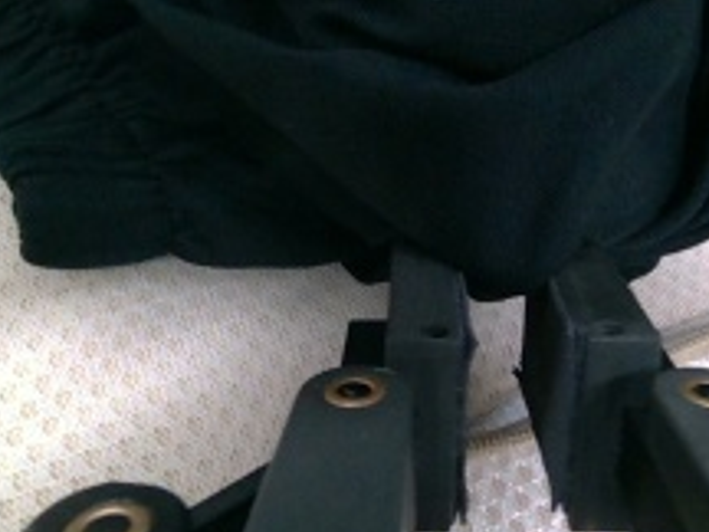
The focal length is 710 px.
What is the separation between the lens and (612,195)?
0.092 meters

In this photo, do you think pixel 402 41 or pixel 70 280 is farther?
pixel 70 280

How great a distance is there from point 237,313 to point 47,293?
0.029 meters

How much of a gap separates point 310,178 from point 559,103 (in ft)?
0.128

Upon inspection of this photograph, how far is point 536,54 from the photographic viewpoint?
0.078 meters

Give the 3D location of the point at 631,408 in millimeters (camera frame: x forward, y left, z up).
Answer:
(72, -29, -15)

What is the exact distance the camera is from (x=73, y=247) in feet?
0.364

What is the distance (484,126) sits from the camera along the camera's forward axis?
79mm

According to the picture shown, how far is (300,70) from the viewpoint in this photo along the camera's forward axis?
3.25 inches

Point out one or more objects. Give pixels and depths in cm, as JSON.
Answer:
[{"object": "dark garment", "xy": [405, 73], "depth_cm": 7.9}]

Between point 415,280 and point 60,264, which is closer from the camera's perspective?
point 415,280

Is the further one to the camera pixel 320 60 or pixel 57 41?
pixel 57 41

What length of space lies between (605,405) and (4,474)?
8.7 cm

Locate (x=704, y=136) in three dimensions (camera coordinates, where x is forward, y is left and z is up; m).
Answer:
(0.093, -0.048, 0.018)

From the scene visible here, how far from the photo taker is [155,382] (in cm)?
11.7

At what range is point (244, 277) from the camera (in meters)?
0.116

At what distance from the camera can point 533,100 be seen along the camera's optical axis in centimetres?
7.7

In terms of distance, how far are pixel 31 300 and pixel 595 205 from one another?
86 millimetres
